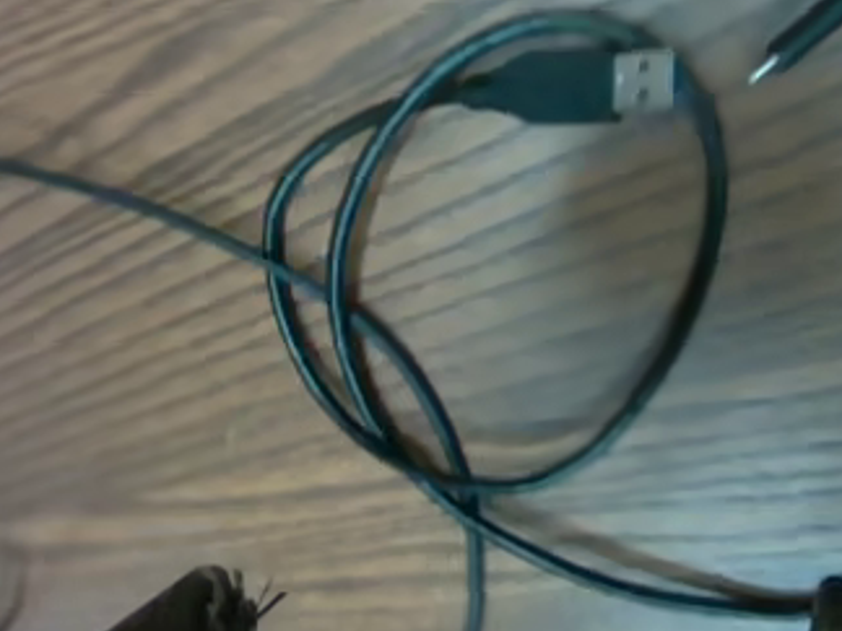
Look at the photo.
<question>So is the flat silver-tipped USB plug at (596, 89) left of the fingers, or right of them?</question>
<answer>right</answer>
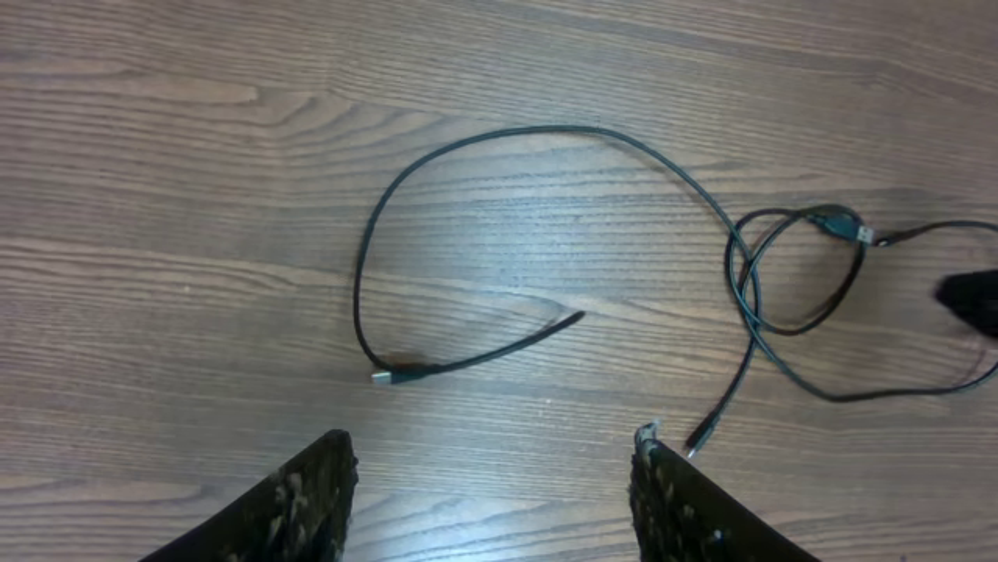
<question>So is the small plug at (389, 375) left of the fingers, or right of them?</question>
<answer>left</answer>
